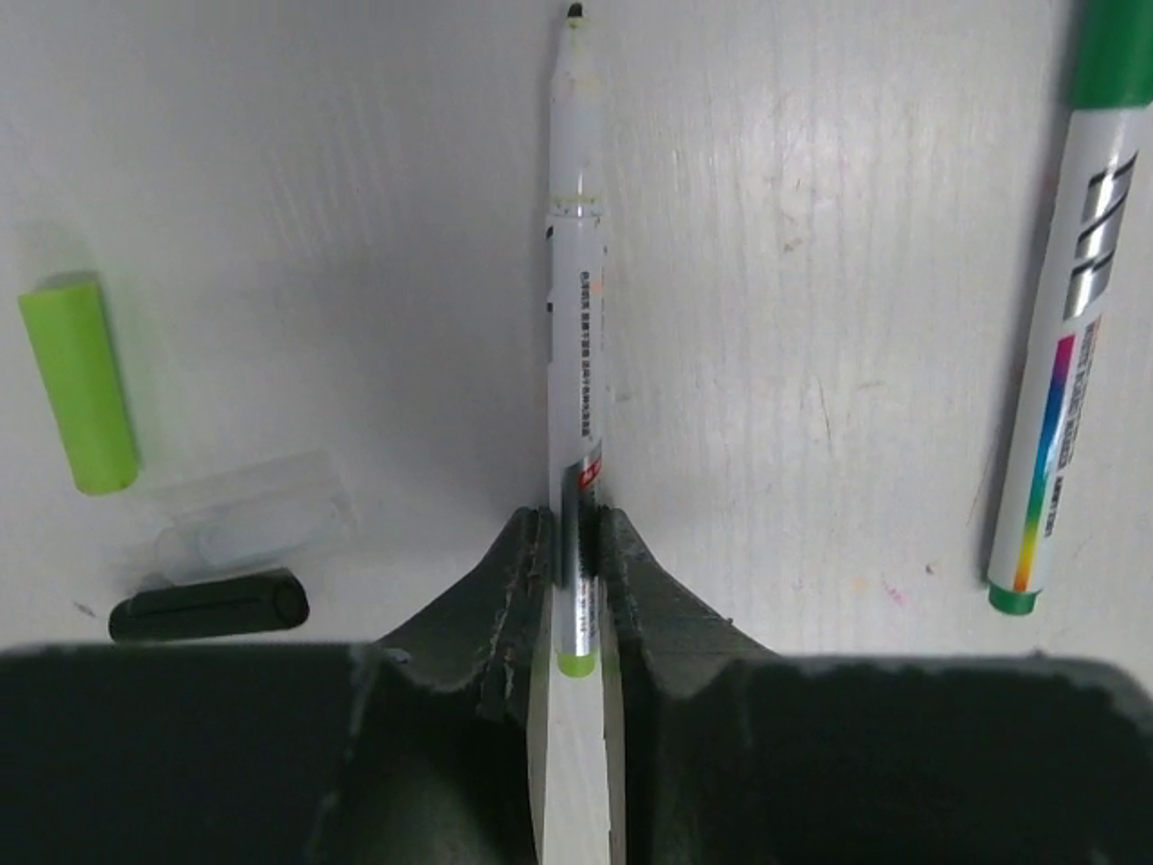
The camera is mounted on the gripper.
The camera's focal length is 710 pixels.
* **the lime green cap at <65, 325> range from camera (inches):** 5.0
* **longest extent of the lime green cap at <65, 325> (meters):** 0.041
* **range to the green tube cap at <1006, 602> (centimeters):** 15.1
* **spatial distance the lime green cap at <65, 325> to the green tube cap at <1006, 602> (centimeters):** 19.6
